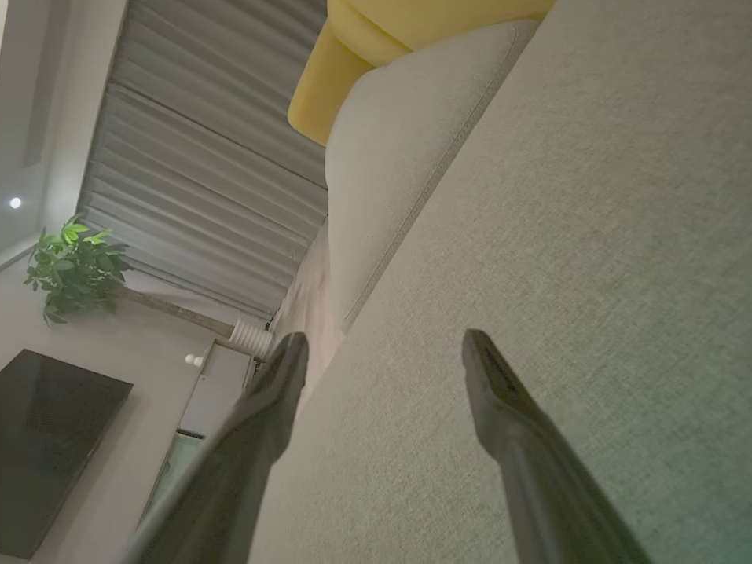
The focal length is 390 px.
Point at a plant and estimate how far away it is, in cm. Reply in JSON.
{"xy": [73, 266], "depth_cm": 294.4}
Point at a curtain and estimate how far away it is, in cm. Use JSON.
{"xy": [206, 180], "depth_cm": 354.2}
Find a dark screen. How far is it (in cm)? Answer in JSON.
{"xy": [2, 445], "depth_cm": 200.9}
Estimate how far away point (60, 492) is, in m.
1.995
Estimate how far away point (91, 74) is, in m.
2.962
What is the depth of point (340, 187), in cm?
111.0
